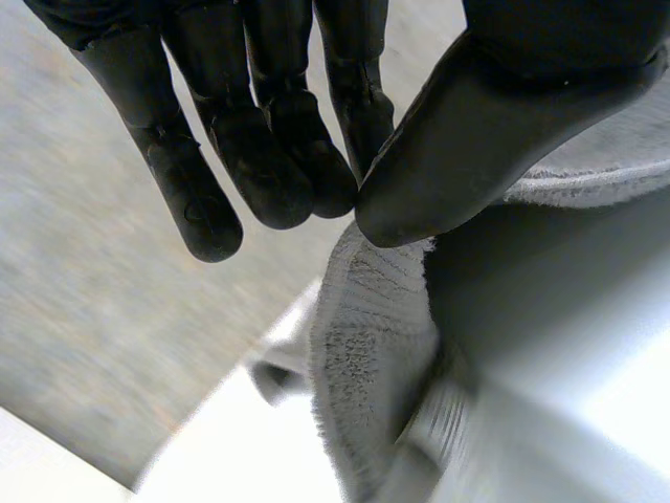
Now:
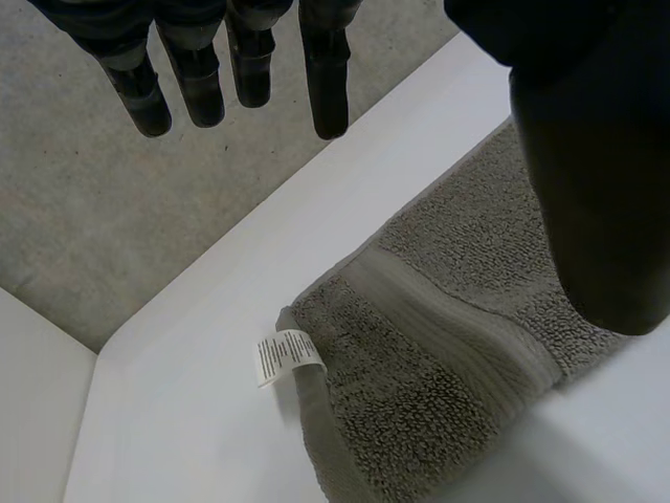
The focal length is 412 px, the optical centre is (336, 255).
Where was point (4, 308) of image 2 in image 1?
[21, 447]
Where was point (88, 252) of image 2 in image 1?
[120, 364]
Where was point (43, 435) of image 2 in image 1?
out of view
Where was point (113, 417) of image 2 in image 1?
out of view
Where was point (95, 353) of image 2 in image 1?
[130, 491]
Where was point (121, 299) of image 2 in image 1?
[160, 417]
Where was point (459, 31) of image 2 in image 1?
hidden
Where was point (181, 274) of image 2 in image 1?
[228, 380]
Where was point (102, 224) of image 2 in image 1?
[135, 330]
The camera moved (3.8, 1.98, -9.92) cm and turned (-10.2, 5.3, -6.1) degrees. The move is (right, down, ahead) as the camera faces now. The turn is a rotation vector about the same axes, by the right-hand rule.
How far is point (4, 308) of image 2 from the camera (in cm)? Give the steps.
In image 1: (21, 447)
Lens distortion: small
With the camera's turn undone = (21, 447) rotated by (10.2, -5.3, 6.1) degrees = (-38, 339)
Parallax in x = -38 − 4 = -42 px
Pixels from centre = -38 − 336 = -374 px
Depth = (focal length × move right − pixels from centre × move ahead) / parallax = (412 × 3.8 − (-374) × (-9.92)) / (-42) = (1565.6 − 3710.08) / (-42) = -2144.48 / (-42) = 51.1 cm
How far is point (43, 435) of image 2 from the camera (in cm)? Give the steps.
In image 1: out of view, so can't triangulate
Depth by eye ≈ 41.2 cm
